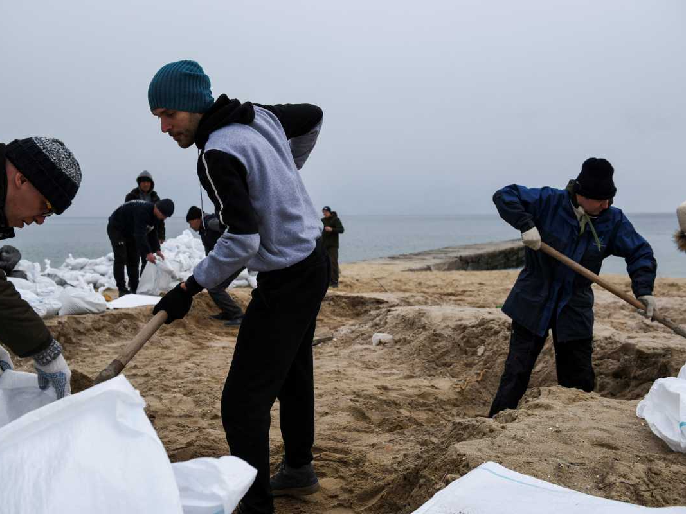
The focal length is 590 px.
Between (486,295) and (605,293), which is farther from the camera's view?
(486,295)

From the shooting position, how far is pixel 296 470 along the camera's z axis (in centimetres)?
244

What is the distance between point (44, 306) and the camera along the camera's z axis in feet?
18.4

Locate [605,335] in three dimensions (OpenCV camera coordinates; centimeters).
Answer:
(195, 58, 437)

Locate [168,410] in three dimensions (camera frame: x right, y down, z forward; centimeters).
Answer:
(-106, 94, 357)

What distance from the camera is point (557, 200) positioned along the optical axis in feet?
10.9

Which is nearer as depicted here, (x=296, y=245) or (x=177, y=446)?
(x=296, y=245)

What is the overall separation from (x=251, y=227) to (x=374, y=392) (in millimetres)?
2455

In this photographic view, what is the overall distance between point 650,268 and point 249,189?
2.44 meters

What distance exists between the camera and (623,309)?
640cm

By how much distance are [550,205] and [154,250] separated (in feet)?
17.2

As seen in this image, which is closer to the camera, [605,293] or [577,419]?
[577,419]

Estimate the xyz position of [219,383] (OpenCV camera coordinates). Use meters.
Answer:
(-0.90, 0.92, 4.25)

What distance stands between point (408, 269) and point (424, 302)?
504 cm

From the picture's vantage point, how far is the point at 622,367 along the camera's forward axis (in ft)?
13.2

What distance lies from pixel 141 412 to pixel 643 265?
2.88 metres

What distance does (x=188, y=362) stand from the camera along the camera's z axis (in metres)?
4.92

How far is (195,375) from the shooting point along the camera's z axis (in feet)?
14.6

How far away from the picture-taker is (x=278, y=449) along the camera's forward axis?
2995mm

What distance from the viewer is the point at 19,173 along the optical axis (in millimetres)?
1740

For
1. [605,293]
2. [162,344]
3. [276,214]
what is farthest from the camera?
[605,293]

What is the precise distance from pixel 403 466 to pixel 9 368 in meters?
1.63

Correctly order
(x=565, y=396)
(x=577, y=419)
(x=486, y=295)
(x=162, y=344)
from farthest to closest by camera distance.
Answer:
(x=486, y=295)
(x=162, y=344)
(x=565, y=396)
(x=577, y=419)
